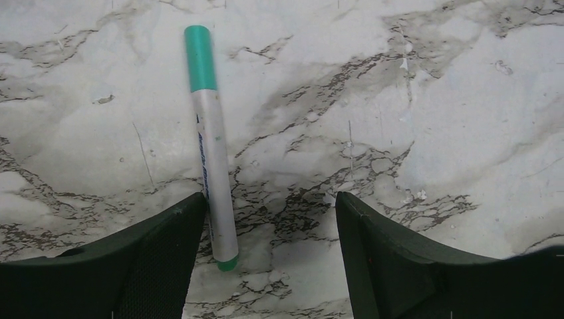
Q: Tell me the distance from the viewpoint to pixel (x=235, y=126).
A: 151 millimetres
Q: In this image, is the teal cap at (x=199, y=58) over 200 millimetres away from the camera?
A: no
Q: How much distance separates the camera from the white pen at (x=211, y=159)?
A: 146 millimetres
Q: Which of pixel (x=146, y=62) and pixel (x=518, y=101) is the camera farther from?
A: pixel (x=518, y=101)
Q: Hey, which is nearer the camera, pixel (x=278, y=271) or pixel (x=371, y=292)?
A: pixel (x=371, y=292)
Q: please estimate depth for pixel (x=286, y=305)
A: 164 millimetres
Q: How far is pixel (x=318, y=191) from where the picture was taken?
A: 160 millimetres
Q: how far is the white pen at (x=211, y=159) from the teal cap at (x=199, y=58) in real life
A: 50 millimetres
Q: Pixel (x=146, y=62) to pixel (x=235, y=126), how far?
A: 54 millimetres
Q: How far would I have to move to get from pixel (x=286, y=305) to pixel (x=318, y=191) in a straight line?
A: 68 millimetres
